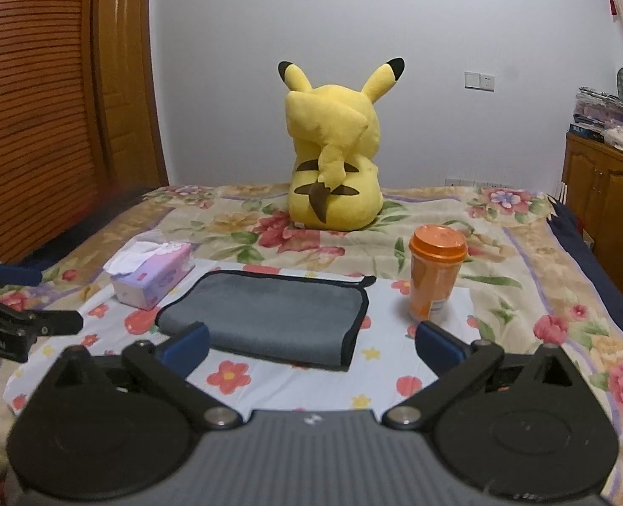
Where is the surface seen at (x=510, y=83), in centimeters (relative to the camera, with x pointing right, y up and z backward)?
(107.2, 91.5, -125.1)

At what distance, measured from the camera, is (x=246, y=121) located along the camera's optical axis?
172.5 centimetres

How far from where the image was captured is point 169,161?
197.0cm

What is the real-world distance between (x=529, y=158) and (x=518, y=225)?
1.055 meters

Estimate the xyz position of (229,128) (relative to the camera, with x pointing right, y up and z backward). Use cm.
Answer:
(-50.6, 76.4, -176.6)

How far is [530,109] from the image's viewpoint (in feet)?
4.196

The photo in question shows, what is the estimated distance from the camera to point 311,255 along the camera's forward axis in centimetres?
68.4

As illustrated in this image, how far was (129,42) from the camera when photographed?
1.364m

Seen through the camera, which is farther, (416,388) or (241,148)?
(241,148)

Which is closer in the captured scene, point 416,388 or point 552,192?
point 416,388

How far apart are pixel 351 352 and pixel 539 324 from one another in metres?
0.340

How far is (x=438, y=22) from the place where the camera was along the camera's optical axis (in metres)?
1.203

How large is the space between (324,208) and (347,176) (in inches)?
3.82

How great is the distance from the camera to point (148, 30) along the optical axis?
4.823 ft

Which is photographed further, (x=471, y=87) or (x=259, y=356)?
(x=471, y=87)

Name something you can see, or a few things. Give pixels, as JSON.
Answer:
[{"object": "slatted wardrobe door", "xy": [38, 101]}]

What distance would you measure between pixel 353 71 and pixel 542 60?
1108 mm

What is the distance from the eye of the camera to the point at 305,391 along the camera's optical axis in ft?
1.150
